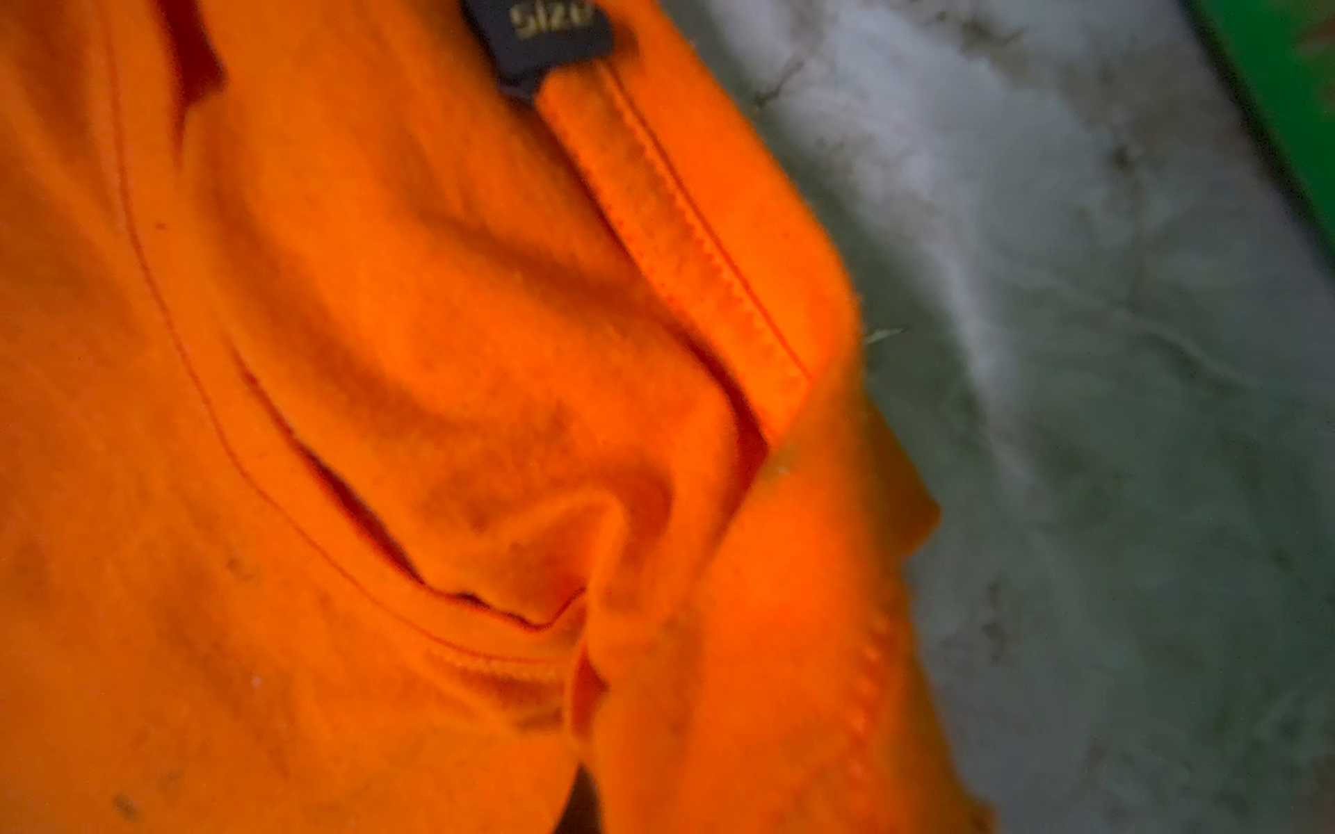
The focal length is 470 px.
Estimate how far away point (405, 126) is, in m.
0.073
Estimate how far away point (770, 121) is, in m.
0.082
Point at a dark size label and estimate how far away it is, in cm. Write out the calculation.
Pixel: (539, 36)
Endpoints: (487, 49), (611, 49)
Span in pixels = 611 - 487 = 124 px
Physical span: about 1.9 cm
Depth = focal length * physical span / span in pixels = 470 * 1.9 / 124 = 7.2 cm
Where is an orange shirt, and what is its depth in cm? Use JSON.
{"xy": [466, 502], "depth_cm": 8.0}
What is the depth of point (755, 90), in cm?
8.1
